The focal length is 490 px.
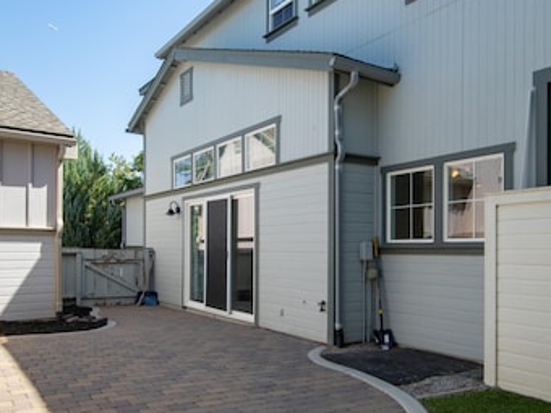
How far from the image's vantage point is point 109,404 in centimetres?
460

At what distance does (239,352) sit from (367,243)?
8.31 feet

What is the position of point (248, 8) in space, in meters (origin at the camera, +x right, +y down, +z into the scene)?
(-0.62, -4.46, 11.68)

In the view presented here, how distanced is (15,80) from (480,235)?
11356 millimetres

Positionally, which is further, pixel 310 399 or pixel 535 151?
pixel 535 151

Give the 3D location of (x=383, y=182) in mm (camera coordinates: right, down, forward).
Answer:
(1705, -364, 7938)

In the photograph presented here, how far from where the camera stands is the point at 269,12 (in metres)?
11.0

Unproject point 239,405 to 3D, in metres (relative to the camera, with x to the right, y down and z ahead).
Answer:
(-0.35, 1.92, 4.60)

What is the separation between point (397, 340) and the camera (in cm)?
747

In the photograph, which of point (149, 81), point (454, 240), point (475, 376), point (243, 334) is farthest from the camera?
point (149, 81)

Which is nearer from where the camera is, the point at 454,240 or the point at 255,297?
the point at 454,240

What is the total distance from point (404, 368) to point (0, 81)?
11162mm

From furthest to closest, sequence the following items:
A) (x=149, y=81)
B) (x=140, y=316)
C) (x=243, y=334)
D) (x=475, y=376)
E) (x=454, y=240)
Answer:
(x=149, y=81) > (x=140, y=316) > (x=243, y=334) > (x=454, y=240) > (x=475, y=376)

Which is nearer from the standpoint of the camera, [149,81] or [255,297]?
[255,297]

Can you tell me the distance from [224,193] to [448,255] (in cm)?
511

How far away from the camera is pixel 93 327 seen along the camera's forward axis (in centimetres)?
894

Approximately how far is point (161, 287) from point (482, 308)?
8878 mm

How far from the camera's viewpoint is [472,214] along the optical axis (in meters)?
6.76

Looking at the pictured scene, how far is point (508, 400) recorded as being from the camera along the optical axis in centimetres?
475

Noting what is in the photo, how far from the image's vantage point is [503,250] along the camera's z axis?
211 inches

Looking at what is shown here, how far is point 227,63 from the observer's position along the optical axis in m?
10.3

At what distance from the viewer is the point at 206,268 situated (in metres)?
11.0

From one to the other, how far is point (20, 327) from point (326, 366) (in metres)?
5.88
